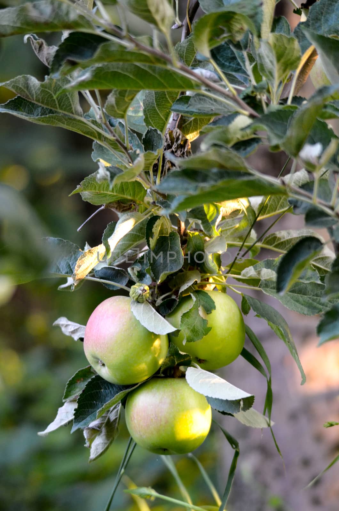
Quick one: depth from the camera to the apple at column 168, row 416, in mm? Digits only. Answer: 560
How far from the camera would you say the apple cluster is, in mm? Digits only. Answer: 555
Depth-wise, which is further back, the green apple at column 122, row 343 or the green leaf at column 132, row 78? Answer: green apple
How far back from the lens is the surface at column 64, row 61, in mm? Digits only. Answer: 440
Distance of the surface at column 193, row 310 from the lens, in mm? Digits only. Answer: 551
